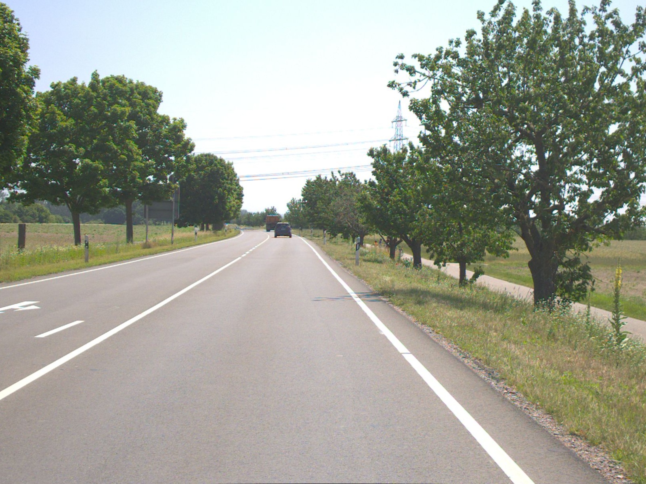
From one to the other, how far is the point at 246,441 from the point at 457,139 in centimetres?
2261

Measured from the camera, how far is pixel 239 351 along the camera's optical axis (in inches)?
636

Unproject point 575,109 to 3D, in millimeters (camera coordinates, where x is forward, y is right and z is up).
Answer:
(27622, 5044, 2621)

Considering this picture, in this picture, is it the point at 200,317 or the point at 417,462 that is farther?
the point at 200,317

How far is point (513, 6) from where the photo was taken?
31.7 metres

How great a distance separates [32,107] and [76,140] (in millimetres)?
29379

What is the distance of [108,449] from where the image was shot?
932 cm

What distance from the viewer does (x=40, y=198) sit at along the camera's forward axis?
66443 millimetres

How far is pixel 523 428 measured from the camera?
33.6 ft

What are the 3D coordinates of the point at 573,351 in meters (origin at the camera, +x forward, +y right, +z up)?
(18.27, 3.31, -1.43)

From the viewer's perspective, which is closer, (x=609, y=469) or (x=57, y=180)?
(x=609, y=469)

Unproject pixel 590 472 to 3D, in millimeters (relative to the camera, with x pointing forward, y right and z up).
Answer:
(8601, 1663, -1424)

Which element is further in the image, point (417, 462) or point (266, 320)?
point (266, 320)

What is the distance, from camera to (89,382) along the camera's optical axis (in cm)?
1314

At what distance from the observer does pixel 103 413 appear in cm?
1115

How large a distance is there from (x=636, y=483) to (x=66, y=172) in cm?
5909

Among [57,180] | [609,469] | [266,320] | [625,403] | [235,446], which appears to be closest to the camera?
[609,469]

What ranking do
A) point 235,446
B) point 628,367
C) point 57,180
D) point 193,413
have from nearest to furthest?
point 235,446, point 193,413, point 628,367, point 57,180

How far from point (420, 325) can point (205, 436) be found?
10978 mm

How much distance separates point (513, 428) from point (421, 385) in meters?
2.77

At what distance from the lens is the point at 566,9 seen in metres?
28.8

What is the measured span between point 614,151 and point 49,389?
17.5 meters

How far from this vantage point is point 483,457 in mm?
9137
